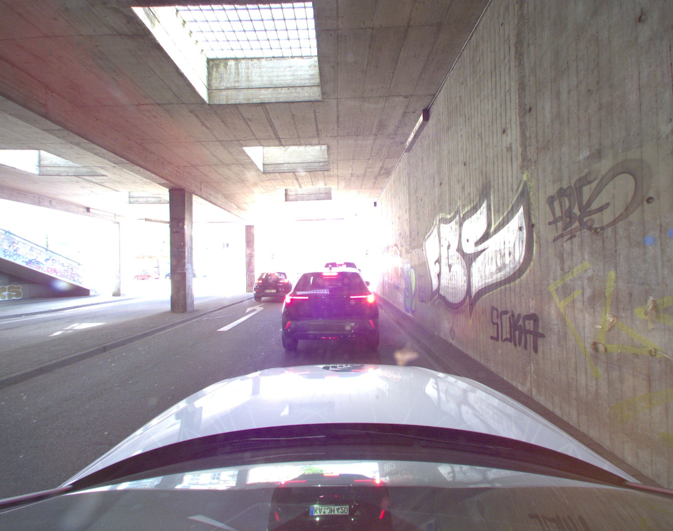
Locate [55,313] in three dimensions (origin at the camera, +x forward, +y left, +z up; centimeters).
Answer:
(1054, 1128, -190)

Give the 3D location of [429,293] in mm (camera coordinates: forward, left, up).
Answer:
(5888, -2125, -639)

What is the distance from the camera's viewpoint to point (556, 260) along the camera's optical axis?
2413 millimetres

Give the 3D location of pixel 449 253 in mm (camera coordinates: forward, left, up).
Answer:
(4744, -2079, 211)

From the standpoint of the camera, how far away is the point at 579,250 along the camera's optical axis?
219cm

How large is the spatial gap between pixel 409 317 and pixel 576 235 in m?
5.31

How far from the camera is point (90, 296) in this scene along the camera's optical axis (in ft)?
50.8

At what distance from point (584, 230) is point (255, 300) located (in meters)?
12.1

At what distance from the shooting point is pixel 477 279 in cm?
380

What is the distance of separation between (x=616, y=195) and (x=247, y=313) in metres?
8.80

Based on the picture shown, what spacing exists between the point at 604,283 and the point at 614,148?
99 cm

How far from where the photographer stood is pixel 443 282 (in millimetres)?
5069

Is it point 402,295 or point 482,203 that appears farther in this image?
point 402,295

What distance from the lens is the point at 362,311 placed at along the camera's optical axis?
447 centimetres

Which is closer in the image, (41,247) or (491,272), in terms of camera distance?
(491,272)

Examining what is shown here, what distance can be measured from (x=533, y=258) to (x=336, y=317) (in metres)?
2.84

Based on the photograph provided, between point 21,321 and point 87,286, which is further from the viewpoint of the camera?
point 87,286

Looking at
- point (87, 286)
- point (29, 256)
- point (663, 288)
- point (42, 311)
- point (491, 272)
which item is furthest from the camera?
point (87, 286)

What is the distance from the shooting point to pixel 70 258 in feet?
54.3

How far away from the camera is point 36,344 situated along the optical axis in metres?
5.05

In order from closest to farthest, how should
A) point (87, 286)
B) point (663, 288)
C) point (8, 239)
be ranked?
point (663, 288)
point (8, 239)
point (87, 286)

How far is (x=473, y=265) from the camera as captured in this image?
391 centimetres

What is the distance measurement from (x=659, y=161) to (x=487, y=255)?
6.45ft
